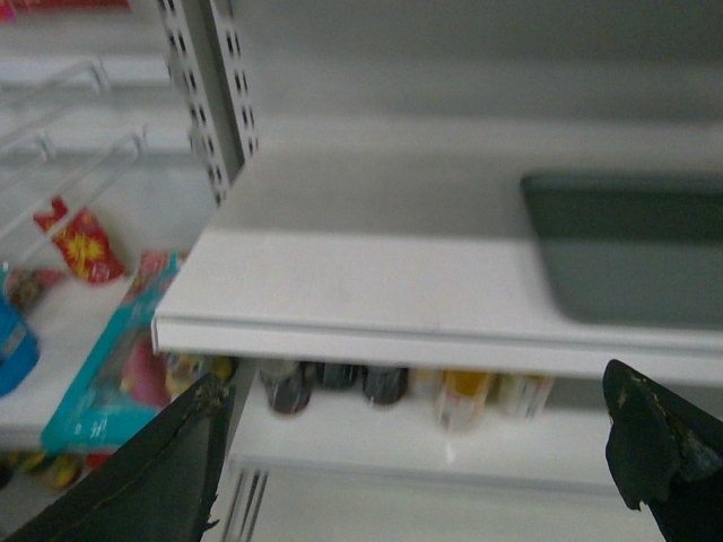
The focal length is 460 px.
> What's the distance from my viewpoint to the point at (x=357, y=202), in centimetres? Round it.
55 centimetres
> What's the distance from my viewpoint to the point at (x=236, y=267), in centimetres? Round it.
46 centimetres
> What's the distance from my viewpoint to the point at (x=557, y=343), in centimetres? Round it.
39 centimetres
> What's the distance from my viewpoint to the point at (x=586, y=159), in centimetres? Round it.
62 centimetres
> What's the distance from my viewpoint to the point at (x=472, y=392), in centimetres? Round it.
57 centimetres
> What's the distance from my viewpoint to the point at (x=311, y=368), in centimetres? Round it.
69 centimetres
